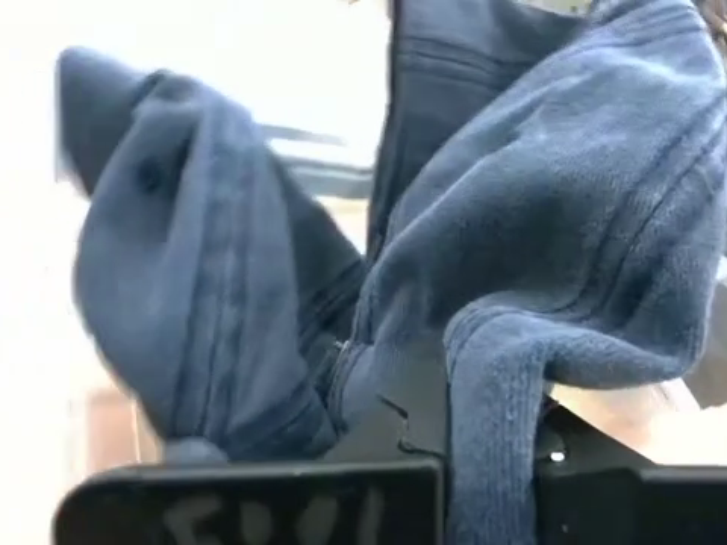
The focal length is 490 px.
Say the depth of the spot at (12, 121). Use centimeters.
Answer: 30.1 cm
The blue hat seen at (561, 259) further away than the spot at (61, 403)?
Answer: no
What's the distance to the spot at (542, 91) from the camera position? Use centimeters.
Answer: 10.9 cm
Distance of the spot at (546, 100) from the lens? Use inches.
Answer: 4.2 in
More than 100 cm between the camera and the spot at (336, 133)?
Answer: no
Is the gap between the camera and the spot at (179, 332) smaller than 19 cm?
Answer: yes
